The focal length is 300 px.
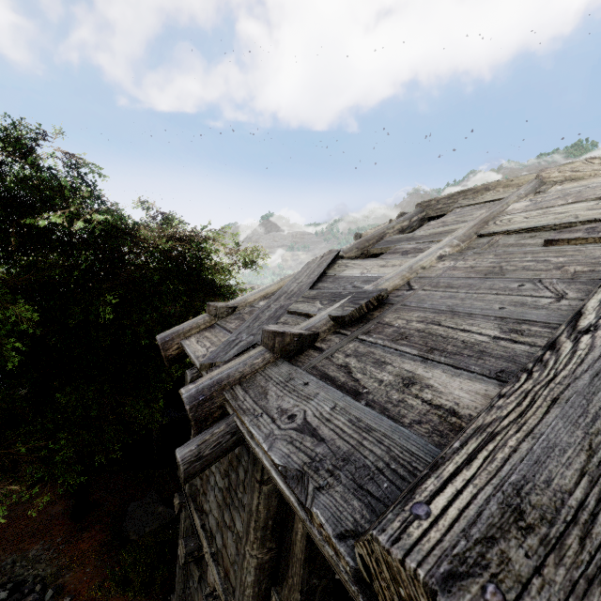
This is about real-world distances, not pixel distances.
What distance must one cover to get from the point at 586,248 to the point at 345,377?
2.34 metres

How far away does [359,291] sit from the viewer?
3.38 m

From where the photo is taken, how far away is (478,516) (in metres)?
0.79

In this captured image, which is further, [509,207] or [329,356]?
[509,207]

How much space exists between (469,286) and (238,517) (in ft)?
11.9

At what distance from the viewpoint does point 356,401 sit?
1.82m

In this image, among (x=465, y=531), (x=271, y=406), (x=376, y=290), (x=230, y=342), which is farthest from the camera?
(x=230, y=342)

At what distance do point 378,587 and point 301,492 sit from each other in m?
0.53

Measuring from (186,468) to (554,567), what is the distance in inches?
76.8

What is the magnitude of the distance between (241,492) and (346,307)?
254cm

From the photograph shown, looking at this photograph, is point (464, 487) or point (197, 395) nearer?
point (464, 487)

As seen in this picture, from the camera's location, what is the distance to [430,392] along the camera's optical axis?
1.73 metres

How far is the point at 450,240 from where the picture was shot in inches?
154

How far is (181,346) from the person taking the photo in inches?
175

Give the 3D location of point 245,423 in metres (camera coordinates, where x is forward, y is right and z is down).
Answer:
(2.01, -0.37, 0.83)

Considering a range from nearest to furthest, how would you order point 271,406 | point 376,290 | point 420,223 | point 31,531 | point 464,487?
point 464,487 → point 271,406 → point 376,290 → point 420,223 → point 31,531

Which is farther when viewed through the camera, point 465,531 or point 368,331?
point 368,331

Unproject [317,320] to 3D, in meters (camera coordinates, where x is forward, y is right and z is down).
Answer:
(3.03, 0.18, 0.20)

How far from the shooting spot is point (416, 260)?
3.66 meters

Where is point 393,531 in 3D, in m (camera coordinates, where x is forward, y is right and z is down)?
(0.85, 0.26, 0.65)

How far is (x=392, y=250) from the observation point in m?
5.04

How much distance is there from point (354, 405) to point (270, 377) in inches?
34.2

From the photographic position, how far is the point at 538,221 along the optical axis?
11.4ft
